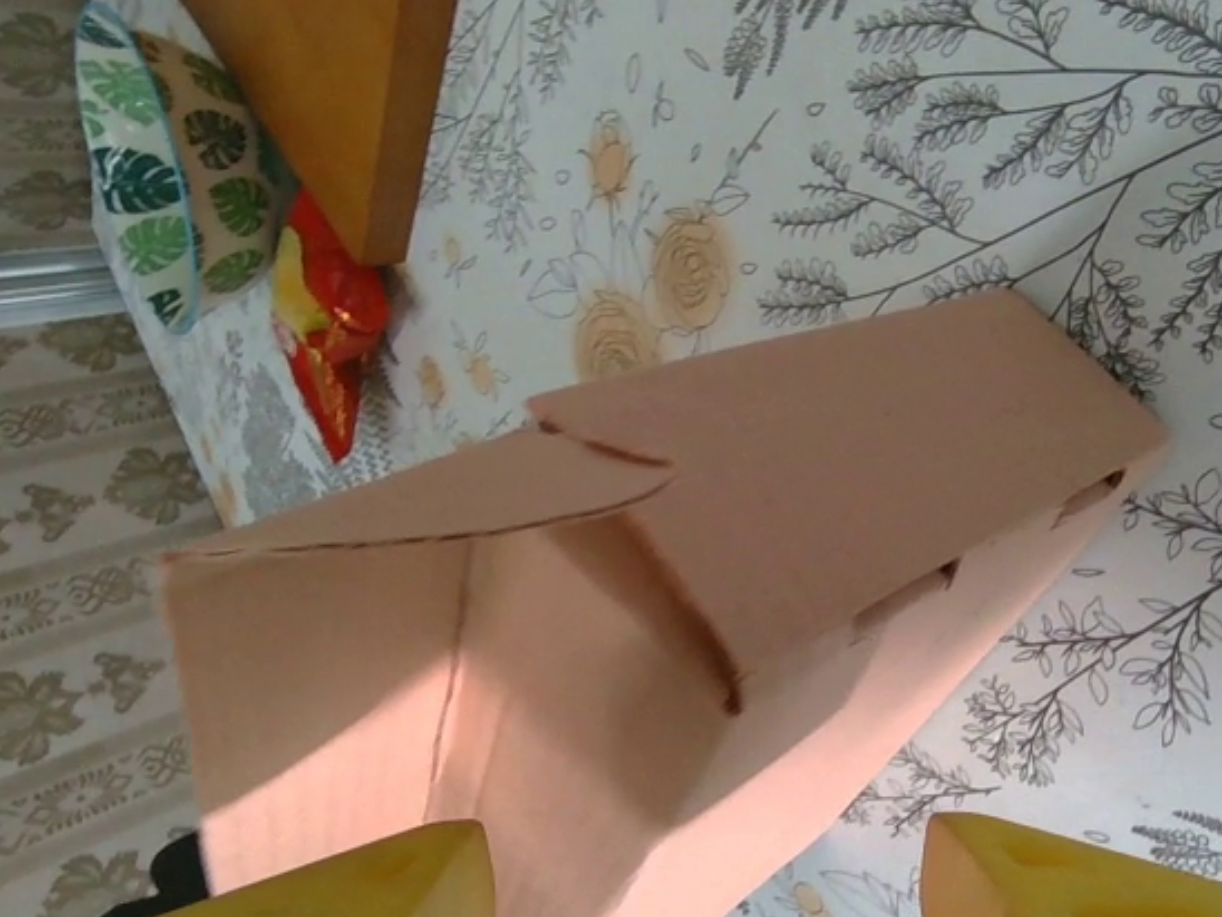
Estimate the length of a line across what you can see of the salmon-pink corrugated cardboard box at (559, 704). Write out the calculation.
Real size ≈ 15.0 cm
Endpoints: (207, 858), (1163, 443)
Size in pixels = sqrt((1163 - 207)^2 + (858 - 443)^2) = 1042 px
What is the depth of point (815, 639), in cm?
9.0
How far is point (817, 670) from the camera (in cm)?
9.8
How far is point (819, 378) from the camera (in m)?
0.122
